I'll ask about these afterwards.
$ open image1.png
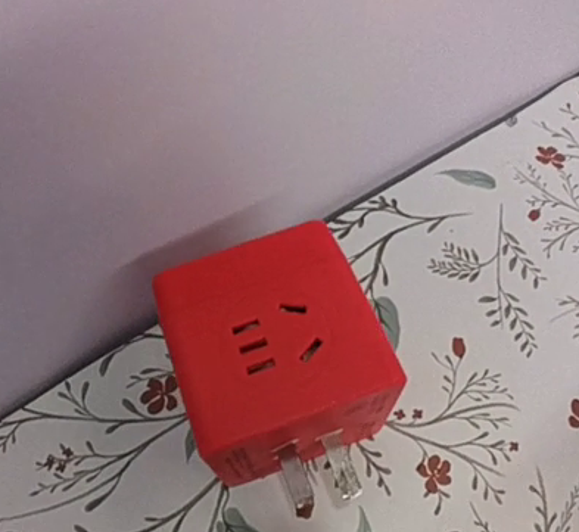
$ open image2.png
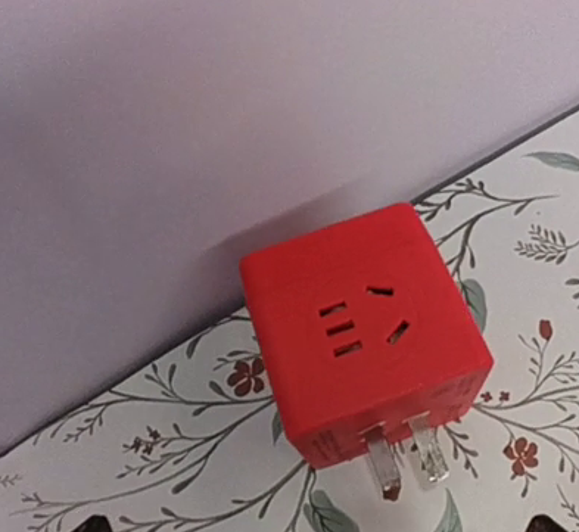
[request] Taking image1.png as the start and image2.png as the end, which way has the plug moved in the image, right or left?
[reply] right
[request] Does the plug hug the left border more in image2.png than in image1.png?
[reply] no
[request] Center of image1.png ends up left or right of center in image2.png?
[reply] right
